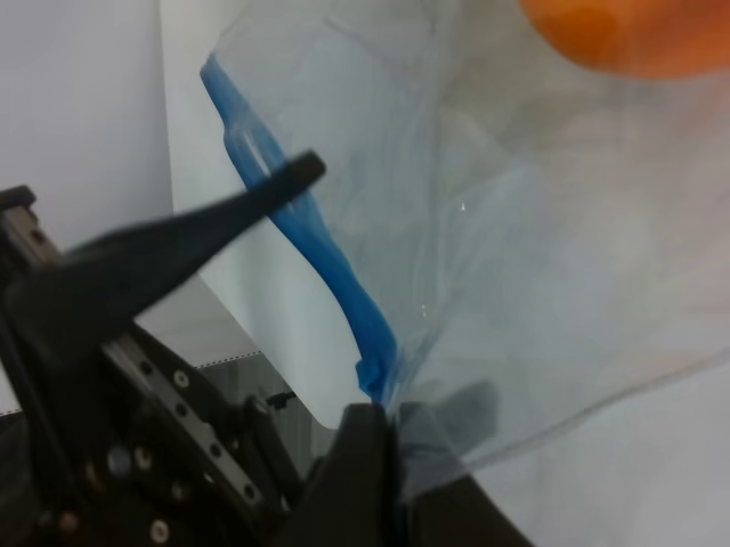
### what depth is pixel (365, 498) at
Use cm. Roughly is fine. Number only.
9

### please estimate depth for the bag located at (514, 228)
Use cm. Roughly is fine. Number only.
32

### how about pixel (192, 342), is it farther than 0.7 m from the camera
Yes.

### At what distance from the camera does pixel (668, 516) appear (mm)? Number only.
276

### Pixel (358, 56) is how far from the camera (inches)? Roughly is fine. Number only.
16

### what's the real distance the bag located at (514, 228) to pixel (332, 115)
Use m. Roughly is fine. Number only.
0.16

